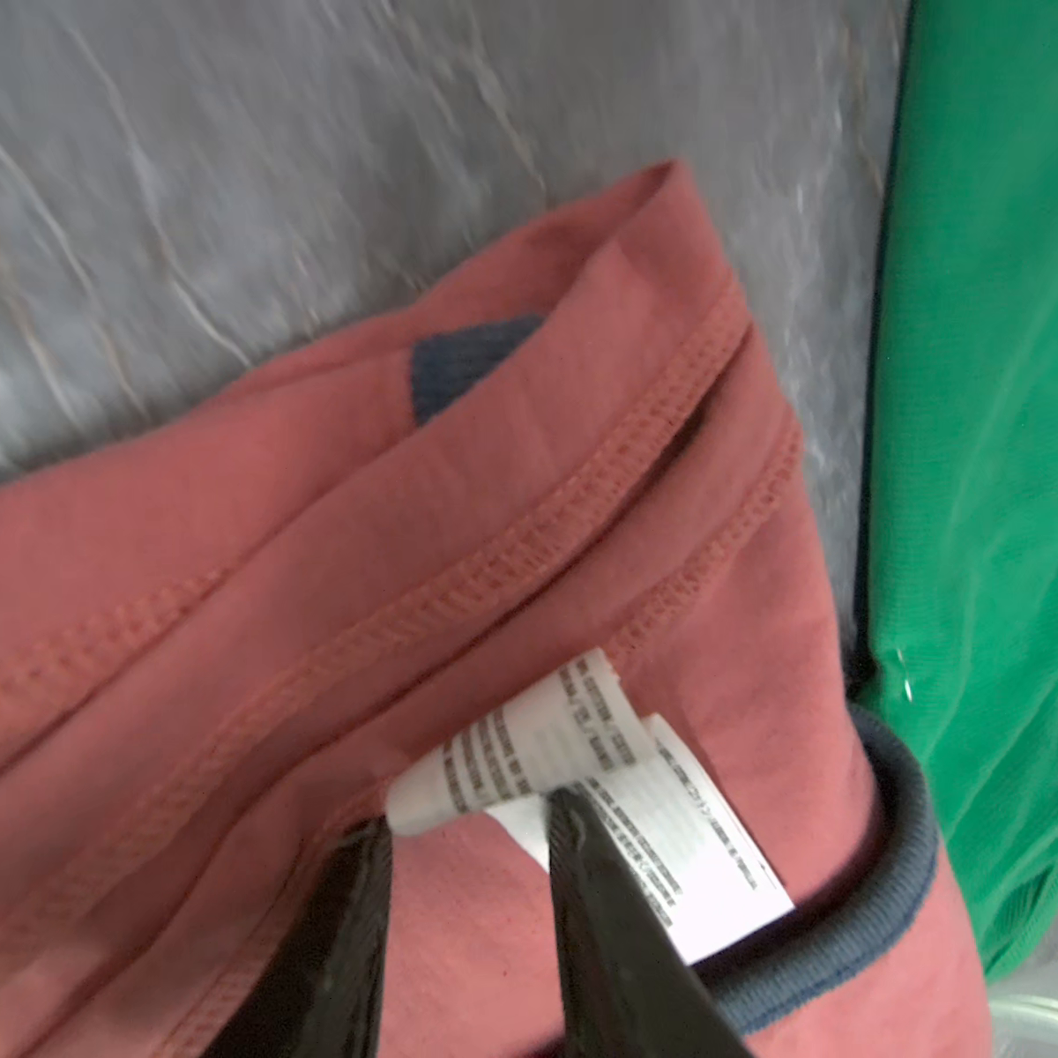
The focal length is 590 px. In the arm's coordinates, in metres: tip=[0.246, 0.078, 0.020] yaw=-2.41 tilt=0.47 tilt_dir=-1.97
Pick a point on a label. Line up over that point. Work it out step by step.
Label: pixel (586, 765)
Going straight down, the gripper lands at: (452, 819)
Error right in the picture ≈ 0.012 m
Error up in the picture ≈ 0.020 m
Picture right, in the arm's axes = (cos(yaw), sin(yaw)) = (cos(-2.41), sin(-2.41)) = (-0.744, -0.668)
Picture up, in the arm's axes = (-sin(yaw), cos(yaw)) = (0.668, -0.744)
Move = error right · picture right + error up · picture up = 0.012 · (-0.744, -0.668) + 0.020 · (0.668, -0.744) = (0.004, -0.023) m
Goal = tip + move = (0.246, 0.078) + (0.004, -0.023) = (0.250, 0.055) m
Length of the move = √(0.004² + (-0.023)²) = 0.023 m
Lined up to begin with (within 0.02 m)? 0.023 ≥ 0.02, so no
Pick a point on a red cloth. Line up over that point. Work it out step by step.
Red cloth: pixel (85, 642)
Going straight down, the gripper lands at: (452, 819)
Error right in the picture ≈ -0.048 m
Error up in the picture ≈ 0.043 m
Picture right, in the arm's axes = (cos(yaw), sin(yaw)) = (cos(-2.41), sin(-2.41)) = (-0.744, -0.668)
Picture up, in the arm's axes = (-sin(yaw), cos(yaw)) = (0.668, -0.744)
Move = error right · picture right + error up · picture up = -0.048 · (-0.744, -0.668) + 0.043 · (0.668, -0.744) = (0.064, 0.000) m
Goal = tip + move = (0.246, 0.078) + (0.064, 0.000) = (0.310, 0.078) m
Length of the move = √(0.064² + 0.000²) = 0.064 m
Lined up to begin with (within 0.02 m)? 0.064 ≥ 0.02, so no
